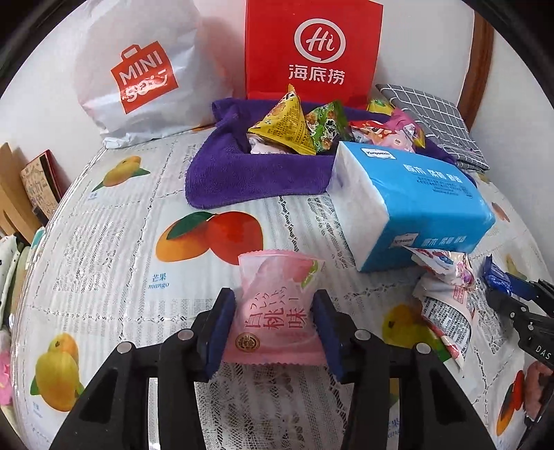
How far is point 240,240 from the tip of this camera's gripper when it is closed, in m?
0.05

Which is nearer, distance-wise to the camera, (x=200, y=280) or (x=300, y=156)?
(x=200, y=280)

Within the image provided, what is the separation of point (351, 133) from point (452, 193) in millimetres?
139

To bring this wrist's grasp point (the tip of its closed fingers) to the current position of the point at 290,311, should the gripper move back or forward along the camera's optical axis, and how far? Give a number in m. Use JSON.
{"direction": "back", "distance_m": 0.028}

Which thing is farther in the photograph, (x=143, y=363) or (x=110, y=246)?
(x=110, y=246)

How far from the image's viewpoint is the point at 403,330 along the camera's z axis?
0.11m

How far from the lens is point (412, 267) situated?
14.3 cm

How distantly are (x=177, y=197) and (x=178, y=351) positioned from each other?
15.1 cm

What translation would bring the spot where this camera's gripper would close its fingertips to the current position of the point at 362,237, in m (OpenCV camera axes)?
(0.059, -0.037, 0.000)

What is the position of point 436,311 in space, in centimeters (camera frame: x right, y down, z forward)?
(10.7, 4.7, 10.4)

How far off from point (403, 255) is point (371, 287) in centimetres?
3.2

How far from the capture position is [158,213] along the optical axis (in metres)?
0.17

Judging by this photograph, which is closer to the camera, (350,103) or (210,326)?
(210,326)

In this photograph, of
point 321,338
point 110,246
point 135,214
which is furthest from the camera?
point 135,214

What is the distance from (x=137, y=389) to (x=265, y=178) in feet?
0.54

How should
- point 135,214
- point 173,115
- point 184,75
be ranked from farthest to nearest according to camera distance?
point 173,115, point 184,75, point 135,214

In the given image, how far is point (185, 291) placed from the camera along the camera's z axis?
124 millimetres

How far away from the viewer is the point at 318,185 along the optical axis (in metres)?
0.18

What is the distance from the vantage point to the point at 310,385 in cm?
9.2

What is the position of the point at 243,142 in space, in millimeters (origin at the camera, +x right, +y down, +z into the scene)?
(-29, -101, 203)

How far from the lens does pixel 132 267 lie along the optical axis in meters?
0.13

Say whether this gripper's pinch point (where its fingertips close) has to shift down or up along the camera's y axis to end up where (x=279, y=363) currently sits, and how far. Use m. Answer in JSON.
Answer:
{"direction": "down", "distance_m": 0.031}

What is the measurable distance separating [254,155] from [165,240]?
9.7cm

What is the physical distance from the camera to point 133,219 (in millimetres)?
162

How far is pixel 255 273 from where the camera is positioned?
11.2 cm

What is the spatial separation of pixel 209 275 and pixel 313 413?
0.340 ft

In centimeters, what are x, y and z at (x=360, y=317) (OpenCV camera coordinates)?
(5.5, 4.8, 11.9)
